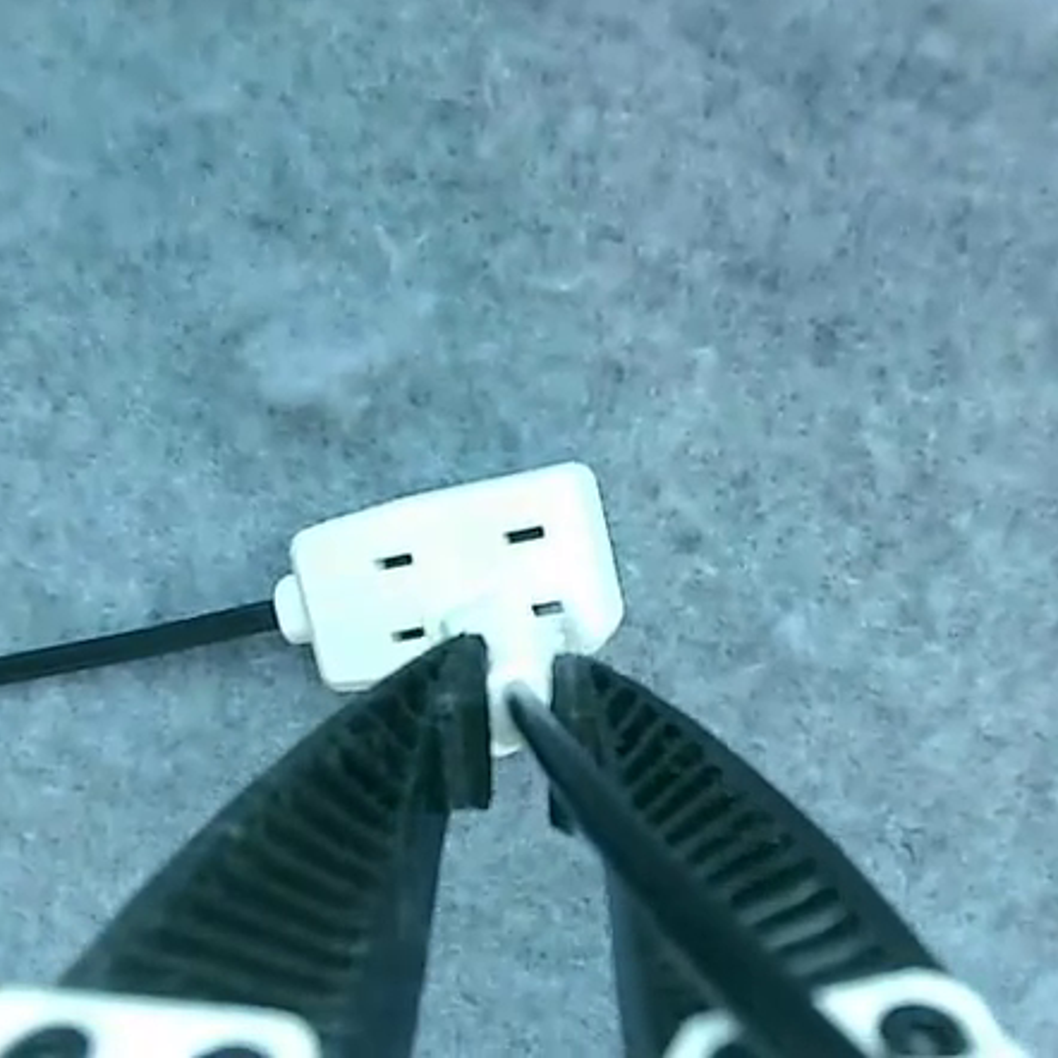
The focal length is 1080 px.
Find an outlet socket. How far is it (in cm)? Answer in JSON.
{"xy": [451, 563], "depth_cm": 16.8}
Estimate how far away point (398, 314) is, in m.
0.184
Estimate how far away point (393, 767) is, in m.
0.107
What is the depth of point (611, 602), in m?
0.169
